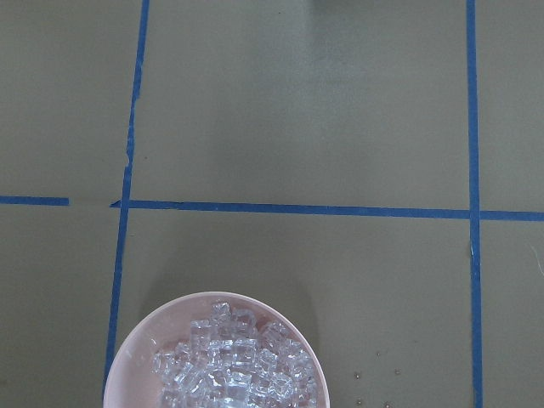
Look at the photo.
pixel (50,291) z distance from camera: 0.47 m
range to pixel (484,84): 0.45 m
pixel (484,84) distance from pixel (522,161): 0.10 m
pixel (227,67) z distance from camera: 0.49 m
